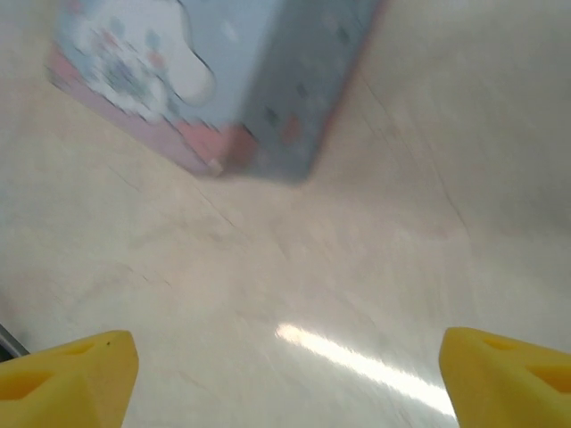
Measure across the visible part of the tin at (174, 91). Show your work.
Physical size ≈ 16.7 cm
Edges: (63, 91), (343, 91)
Size in pixels = 343 - 63 = 280 px
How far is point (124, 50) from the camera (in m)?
0.177
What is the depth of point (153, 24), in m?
0.163
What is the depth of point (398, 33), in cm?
17.4
